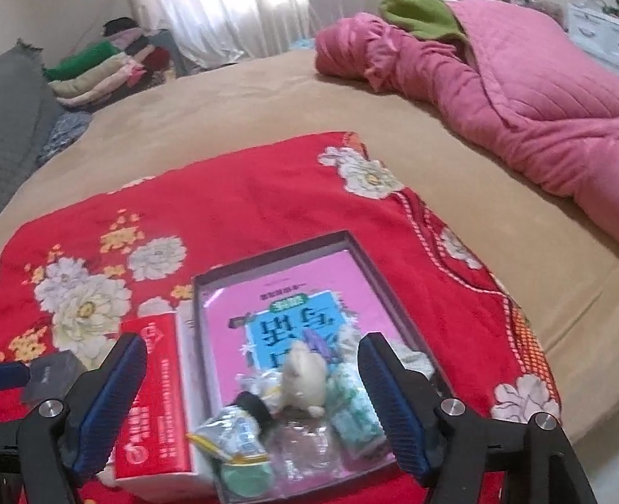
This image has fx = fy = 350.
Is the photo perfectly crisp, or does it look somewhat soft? The photo looks somewhat soft, with fine details smeared.
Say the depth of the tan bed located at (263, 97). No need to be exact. 109 centimeters.
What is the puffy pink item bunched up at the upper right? A quilt or blanket
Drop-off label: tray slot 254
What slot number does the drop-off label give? The label gives slot number 254.
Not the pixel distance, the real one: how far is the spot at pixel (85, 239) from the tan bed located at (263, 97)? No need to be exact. 77 centimeters.
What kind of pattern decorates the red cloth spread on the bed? It has a floral pattern with large pale flowers and smaller yellow-orange ones.
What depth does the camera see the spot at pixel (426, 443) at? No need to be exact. 7 centimeters.
